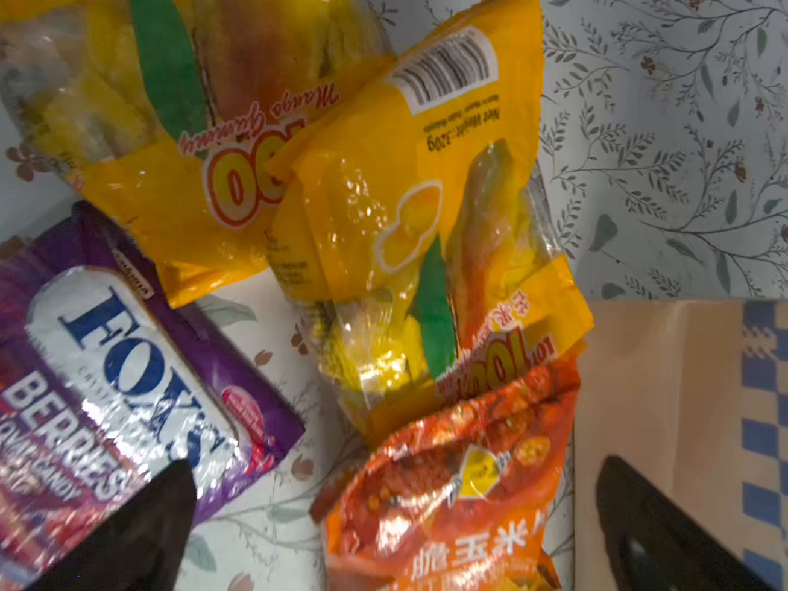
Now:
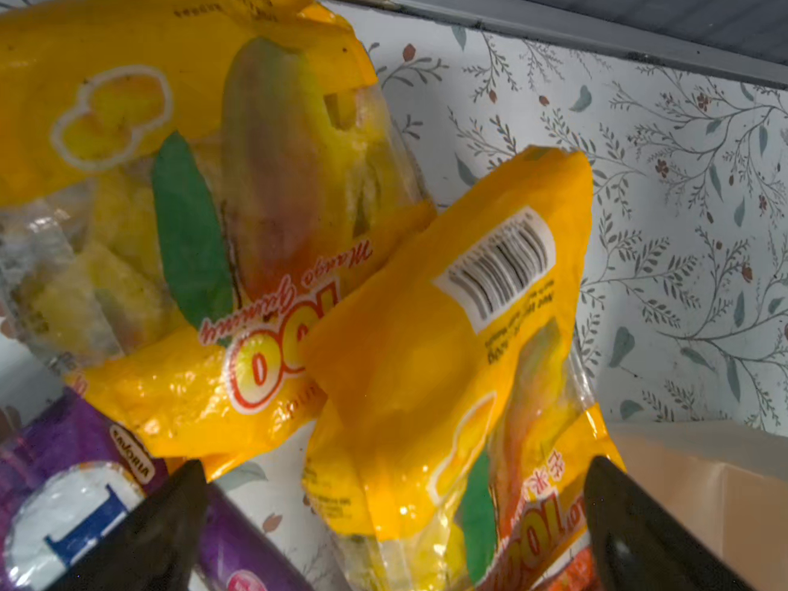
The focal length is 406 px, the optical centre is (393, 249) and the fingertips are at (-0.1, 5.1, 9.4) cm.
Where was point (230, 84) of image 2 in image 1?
out of view
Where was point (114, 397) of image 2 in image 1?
[108, 195]
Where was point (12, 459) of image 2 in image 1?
[29, 257]
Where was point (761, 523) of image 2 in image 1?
[714, 342]
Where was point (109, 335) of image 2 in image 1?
[102, 140]
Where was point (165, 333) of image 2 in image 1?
[149, 142]
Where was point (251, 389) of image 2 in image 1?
[229, 206]
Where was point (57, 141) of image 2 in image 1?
out of view
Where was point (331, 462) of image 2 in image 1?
[288, 223]
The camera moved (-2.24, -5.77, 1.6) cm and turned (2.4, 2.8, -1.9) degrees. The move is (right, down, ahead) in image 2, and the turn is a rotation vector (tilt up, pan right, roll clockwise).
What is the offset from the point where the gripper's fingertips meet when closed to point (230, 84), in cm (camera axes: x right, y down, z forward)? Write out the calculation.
In image 1: out of view, so can't triangulate
Estimated depth: about 13.3 cm
Right of the camera: about -5.4 cm
Down from the camera: about -5.1 cm
From the fingertips = (right, down, depth) - fingertips = (-5.4, -5.1, 13.3) - (-0.1, 5.1, 9.4) = (-5.3, -10.2, 3.9) cm
Is that point where the fingertips would close? no
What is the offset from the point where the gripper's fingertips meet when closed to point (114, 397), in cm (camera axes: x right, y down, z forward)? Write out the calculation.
In image 1: (108, 195)
Lens distortion: small
With the camera's turn undone = (108, 195) rotated by (-2.4, -2.8, 1.9) degrees = (81, 201)
Disparity in y = 201 - 397 = -196 px
Pixels from centre = 201 - 249 = -48 px
Depth = (focal length * move down - pixels from centre * move ahead) / disparity = (406 * (-5.77) - (-48) * 1.6) / (-196) = (-2342.62 - (-76.8)) / (-196) = -2265.82 / (-196) = 11.6 cm
Right of the camera: about -8.0 cm
Down from the camera: about 3.9 cm
From the fingertips = (right, down, depth) - fingertips = (-8.0, 3.9, 11.6) - (-0.1, 5.1, 9.4) = (-7.9, -1.2, 2.2) cm
Is that point where the fingertips would close? no
